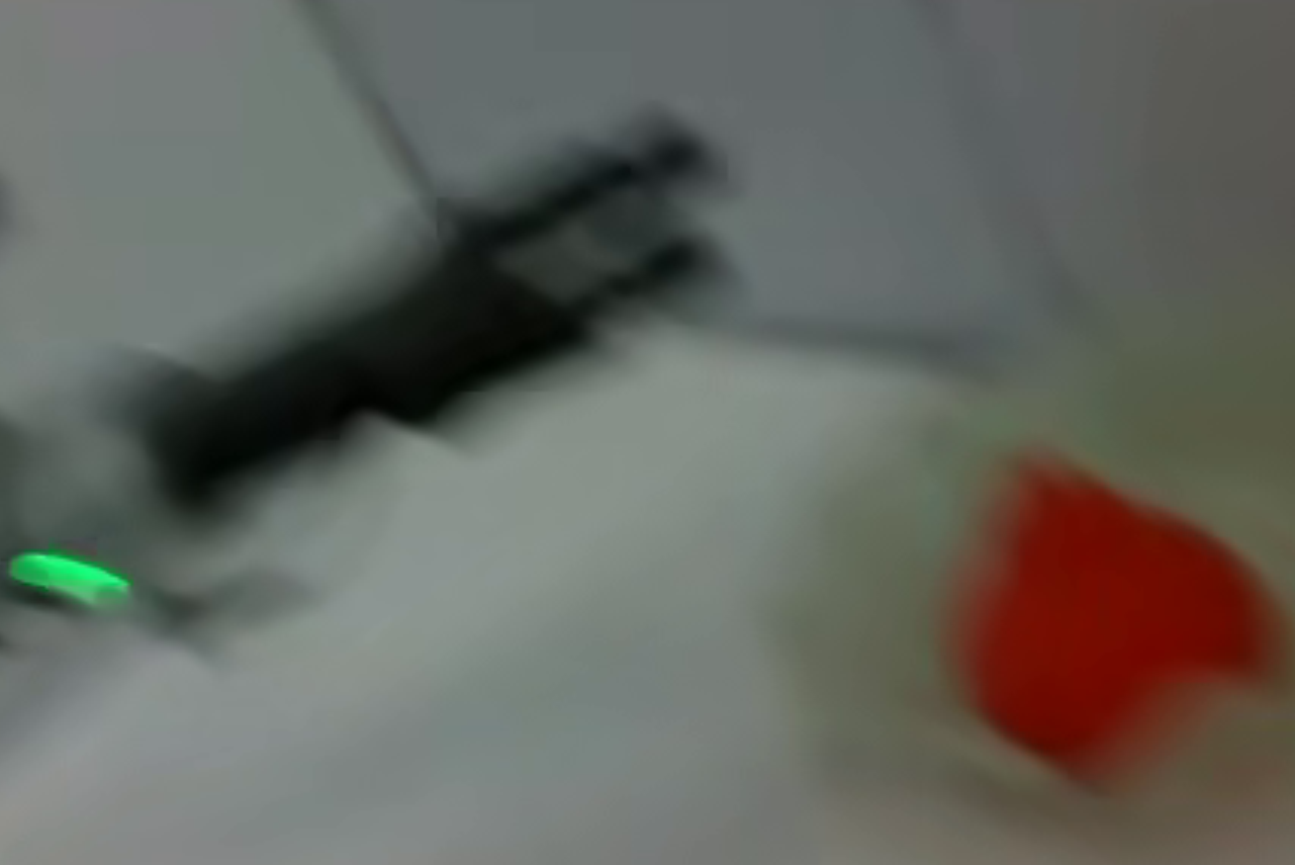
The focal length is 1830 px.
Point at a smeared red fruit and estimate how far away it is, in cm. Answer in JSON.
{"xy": [1102, 611], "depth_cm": 54.1}
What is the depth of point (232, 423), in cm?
52.9
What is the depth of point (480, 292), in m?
0.535
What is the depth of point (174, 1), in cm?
92.5
